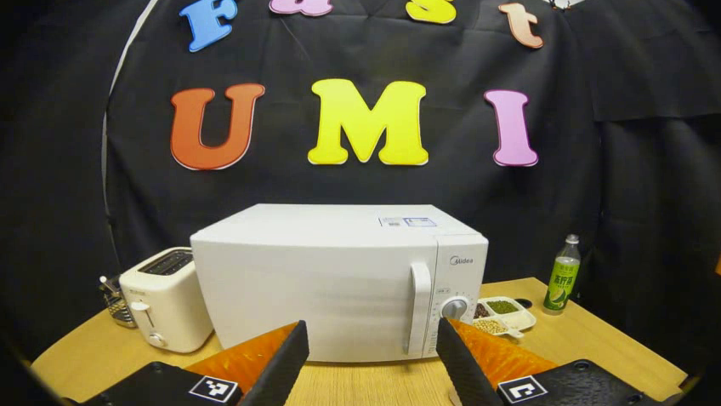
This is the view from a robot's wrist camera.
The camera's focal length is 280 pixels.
- the surface at column 226, row 180 camera distance: 0.682 meters.
- camera depth of the surface at column 155, row 115: 0.629 meters.
- the surface at column 350, row 6 depth value: 0.658 meters.
